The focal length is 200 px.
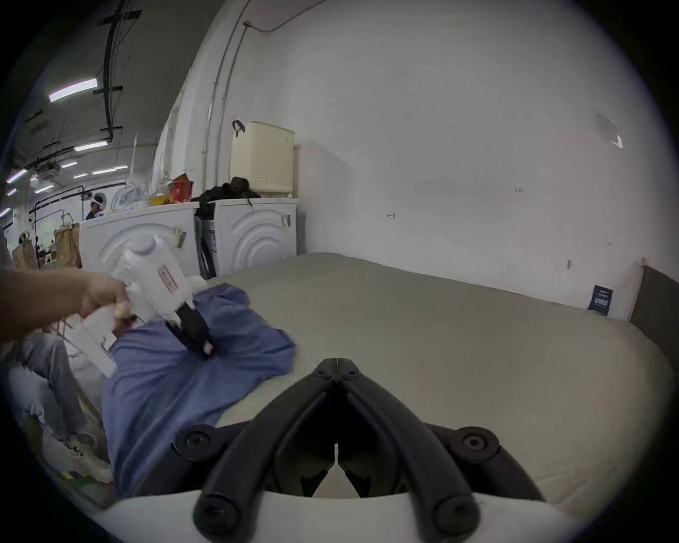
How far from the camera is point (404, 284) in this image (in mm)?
768

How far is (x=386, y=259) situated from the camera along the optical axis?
1101mm

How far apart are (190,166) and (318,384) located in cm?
194.6

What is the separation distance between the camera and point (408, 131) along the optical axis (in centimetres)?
84.6

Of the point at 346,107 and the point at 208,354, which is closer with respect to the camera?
the point at 208,354

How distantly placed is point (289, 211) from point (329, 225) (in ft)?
0.883

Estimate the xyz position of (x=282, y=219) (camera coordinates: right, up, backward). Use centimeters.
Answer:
(-34.9, 31.6, -115.8)

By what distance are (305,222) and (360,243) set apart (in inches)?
18.29

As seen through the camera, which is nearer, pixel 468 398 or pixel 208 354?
pixel 468 398

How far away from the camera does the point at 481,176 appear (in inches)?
28.00

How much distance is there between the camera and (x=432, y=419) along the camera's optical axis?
0.719 feet

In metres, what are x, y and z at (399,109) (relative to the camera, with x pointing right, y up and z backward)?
(0.325, 0.886, -0.832)

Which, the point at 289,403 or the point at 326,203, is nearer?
the point at 289,403

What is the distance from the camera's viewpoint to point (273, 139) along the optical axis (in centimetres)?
104.5

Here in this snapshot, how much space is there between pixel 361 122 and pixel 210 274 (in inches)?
47.25

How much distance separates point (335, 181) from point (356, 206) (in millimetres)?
222

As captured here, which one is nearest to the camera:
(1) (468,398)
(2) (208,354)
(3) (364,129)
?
(1) (468,398)

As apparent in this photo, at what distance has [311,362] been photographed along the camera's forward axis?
344 millimetres

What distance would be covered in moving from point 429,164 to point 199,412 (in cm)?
117.1

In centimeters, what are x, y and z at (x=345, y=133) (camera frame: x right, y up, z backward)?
(3.6, 85.3, -105.0)

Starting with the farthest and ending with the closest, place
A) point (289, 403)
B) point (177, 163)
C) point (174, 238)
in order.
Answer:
point (177, 163) → point (174, 238) → point (289, 403)

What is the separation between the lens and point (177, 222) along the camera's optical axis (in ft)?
2.150

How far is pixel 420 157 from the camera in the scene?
85.7 centimetres
